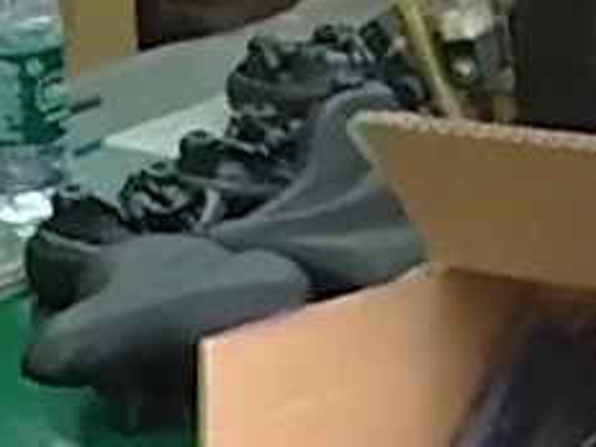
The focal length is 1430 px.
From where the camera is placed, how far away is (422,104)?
82.4 cm

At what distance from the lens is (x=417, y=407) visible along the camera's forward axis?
0.694 metres

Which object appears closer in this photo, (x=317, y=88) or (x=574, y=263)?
(x=574, y=263)

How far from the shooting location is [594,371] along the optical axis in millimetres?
766

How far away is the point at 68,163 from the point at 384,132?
3.238 feet

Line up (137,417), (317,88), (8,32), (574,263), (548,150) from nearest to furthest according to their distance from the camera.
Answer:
(548,150) → (574,263) → (137,417) → (8,32) → (317,88)

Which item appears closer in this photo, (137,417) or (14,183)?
(137,417)

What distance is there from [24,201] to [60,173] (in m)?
0.049

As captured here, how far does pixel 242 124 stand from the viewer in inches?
57.61

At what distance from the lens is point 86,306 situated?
100.6 cm

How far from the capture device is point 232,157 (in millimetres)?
1427

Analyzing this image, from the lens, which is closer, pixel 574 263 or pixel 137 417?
pixel 574 263

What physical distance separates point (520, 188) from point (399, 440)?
0.589 ft

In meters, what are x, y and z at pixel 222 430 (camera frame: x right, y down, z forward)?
(-0.032, 0.088, 0.610)

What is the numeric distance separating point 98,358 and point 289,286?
6.91 inches

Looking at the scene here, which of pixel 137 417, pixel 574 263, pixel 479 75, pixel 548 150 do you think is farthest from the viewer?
pixel 137 417

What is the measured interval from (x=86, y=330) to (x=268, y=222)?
23.8 cm

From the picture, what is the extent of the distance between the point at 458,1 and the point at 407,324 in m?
0.219

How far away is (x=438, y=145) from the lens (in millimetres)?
546

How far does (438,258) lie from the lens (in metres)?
0.637

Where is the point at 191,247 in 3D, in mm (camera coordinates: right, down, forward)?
(-84, 19, 1126)

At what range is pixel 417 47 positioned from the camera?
2.643ft

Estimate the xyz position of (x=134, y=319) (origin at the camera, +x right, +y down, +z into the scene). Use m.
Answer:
(-0.107, 0.063, 0.937)
